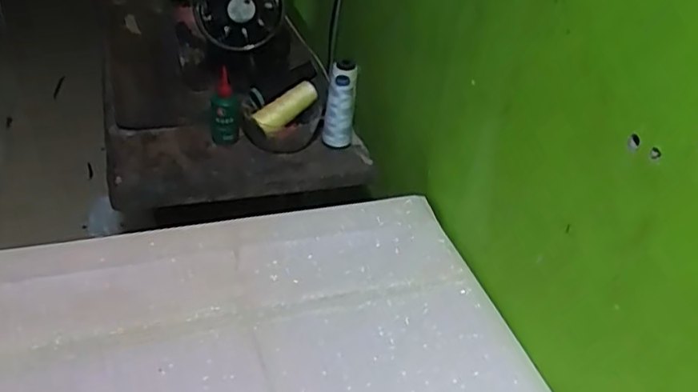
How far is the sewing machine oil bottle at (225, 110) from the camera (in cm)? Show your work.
Endpoints: (225, 66), (225, 145)
Physical size ≈ 11.8 cm
Apparent size = 145 - 66 = 79 px
Focal length ≈ 630 px
Distance = focal length · physical size / apparent size = 630 · 11.8 / 79 = 94.1 cm
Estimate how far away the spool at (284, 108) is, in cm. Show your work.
Endpoints: (258, 126), (316, 89)
Physical size ≈ 10.5 cm
Apparent size = √((316 - 258)² + (126 - 89)²) = 69 px
Distance = focal length · physical size / apparent size = 630 · 10.5 / 69 = 95.9 cm
